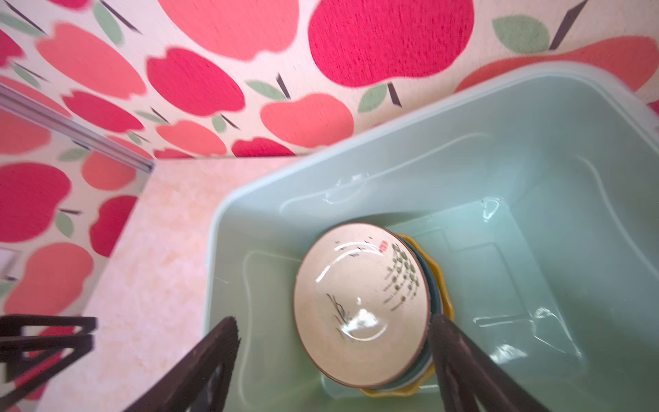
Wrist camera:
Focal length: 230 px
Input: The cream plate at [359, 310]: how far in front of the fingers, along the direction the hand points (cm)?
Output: Approximately 14.5 centimeters
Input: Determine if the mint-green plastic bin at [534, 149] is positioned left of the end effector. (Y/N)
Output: N
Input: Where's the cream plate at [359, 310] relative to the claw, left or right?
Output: Right
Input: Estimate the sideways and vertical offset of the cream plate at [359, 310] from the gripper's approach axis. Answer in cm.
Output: Right by 3.8 centimeters and down by 17.3 centimeters
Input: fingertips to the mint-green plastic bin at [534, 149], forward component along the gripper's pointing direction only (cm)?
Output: Approximately 15.3 centimeters
